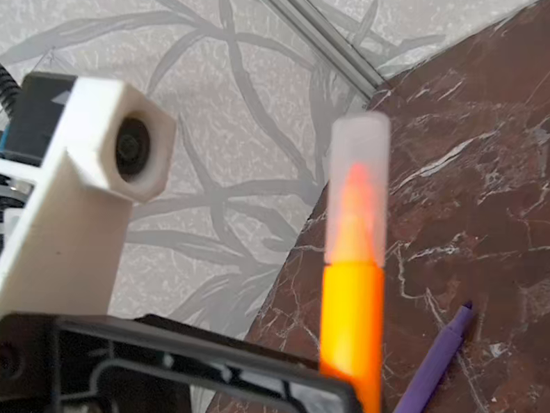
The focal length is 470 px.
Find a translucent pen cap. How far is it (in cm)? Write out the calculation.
Pixel: (361, 133)
Edges: (354, 262), (360, 114)
Size in pixels = sqrt((360 - 354)^2 + (262 - 114)^2) = 148 px
Real size: about 3.6 cm
Distance from the camera = focal length * real size / size in pixels = 470 * 3.6 / 148 = 11.4 cm
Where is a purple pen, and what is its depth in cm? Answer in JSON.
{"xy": [436, 362], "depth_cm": 33.1}
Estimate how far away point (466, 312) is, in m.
0.34
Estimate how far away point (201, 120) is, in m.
0.68
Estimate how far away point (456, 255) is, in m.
0.39
